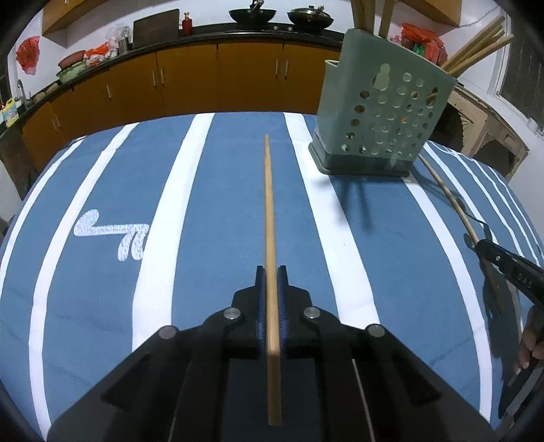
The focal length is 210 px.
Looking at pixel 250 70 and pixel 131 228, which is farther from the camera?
pixel 250 70

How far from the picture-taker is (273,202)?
0.162 metres

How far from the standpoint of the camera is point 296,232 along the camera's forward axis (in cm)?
15.6

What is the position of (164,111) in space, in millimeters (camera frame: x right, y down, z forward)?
(-722, -742, 1133)

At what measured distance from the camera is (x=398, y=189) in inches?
8.00

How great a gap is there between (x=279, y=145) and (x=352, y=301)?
182 millimetres

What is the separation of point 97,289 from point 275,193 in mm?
169

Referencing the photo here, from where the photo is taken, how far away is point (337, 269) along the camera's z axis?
13.9 centimetres

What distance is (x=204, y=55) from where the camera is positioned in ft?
2.902

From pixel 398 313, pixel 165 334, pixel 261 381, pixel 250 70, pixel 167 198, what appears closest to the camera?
pixel 165 334

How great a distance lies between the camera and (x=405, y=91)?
12.8 centimetres

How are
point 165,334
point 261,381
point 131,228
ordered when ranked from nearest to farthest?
point 165,334 → point 261,381 → point 131,228

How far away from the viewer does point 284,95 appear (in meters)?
1.159

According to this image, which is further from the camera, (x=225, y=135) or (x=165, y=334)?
(x=225, y=135)

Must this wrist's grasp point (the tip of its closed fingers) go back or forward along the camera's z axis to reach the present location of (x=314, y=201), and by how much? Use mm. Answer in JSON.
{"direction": "forward", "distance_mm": 48}

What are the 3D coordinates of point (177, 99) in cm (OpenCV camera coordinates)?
(-60.3, -79.2, 108.1)

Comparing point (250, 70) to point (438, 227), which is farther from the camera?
point (250, 70)

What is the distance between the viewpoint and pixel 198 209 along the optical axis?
16.3 cm

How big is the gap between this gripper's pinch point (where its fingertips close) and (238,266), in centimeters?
2.3

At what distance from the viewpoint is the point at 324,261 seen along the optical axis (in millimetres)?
142

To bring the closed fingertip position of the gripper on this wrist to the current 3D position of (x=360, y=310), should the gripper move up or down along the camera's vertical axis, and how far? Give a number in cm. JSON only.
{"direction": "down", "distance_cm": 2.4}

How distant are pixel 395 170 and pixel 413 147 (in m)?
0.038

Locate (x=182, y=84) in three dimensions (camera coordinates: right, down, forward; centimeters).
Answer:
(-55.2, -85.2, 101.0)

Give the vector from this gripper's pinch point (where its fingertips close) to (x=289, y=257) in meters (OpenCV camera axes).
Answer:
(0.013, -0.010, 0.012)

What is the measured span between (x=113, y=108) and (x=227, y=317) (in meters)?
1.666

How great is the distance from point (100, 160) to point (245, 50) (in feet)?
3.741

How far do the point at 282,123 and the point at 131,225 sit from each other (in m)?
0.227
